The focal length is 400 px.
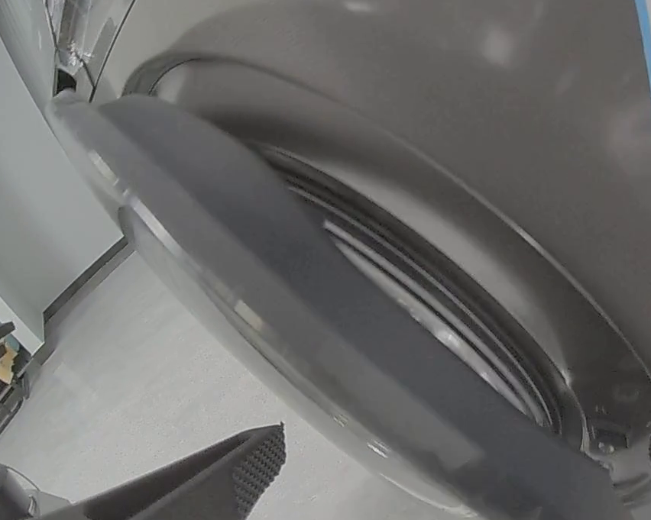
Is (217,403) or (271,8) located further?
(217,403)

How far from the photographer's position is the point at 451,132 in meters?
0.089

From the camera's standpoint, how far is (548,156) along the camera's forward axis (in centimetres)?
7.4

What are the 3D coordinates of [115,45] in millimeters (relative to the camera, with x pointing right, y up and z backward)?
(-116, 107, -192)

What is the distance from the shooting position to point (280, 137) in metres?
0.159

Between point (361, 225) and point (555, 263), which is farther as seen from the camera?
point (361, 225)

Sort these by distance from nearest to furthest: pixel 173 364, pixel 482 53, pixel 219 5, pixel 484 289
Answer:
pixel 482 53 < pixel 219 5 < pixel 484 289 < pixel 173 364

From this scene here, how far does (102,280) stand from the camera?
326.8 cm

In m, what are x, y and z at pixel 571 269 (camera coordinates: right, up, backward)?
(0.064, -0.003, -0.092)

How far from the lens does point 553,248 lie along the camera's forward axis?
0.092 meters

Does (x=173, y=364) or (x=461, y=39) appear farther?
(x=173, y=364)

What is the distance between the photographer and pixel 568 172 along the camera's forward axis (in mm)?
73

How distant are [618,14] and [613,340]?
9.8 cm

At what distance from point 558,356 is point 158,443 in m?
1.342

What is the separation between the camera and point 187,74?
0.556 feet

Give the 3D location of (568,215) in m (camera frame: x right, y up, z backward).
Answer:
(0.056, 0.010, -0.081)

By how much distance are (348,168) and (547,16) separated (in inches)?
3.53

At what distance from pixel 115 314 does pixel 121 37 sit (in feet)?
8.333

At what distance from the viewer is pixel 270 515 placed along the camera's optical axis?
787 mm

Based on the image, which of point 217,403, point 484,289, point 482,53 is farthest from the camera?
point 217,403

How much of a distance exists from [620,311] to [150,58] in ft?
0.702

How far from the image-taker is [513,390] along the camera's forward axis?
0.564ft

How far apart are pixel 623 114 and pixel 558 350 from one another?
0.104m
